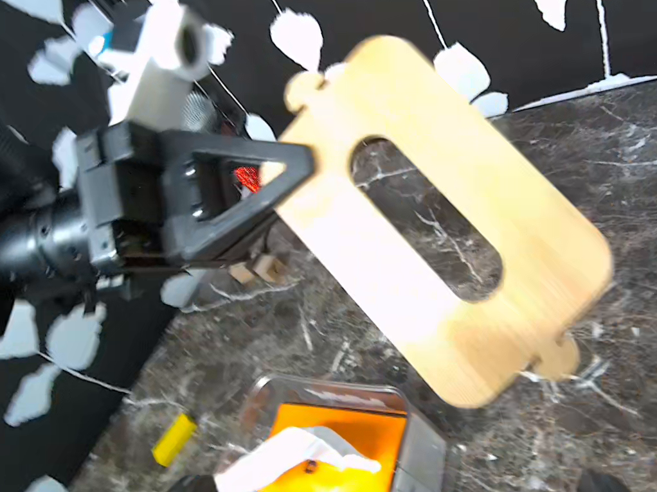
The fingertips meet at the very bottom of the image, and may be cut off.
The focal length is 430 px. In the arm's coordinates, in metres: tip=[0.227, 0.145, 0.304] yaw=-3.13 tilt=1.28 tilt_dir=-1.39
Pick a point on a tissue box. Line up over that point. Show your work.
Tissue box: at (420, 481)
Where the gripper would land: below the picture
Error right in the picture ~ -0.119 m
Error up in the picture ~ 0.088 m
Picture right, in the arm's axes = (cos(yaw), sin(yaw)) = (cos(-3.13), sin(-3.13)) = (-1.000, -0.012)
Picture up, in the arm's axes = (-sin(yaw), cos(yaw)) = (0.012, -1.000)
Move = error right * picture right + error up * picture up = -0.119 * (-1.000, -0.012) + 0.088 * (0.012, -1.000) = (0.120, -0.087) m
Goal = tip + move = (0.227, 0.145) + (0.120, -0.087) = (0.347, 0.058) m
Length of the move = sqrt(0.120**2 + (-0.087)**2) = 0.148 m
Lined up to begin with (within 0.02 m)? 0.148 >= 0.02, so no
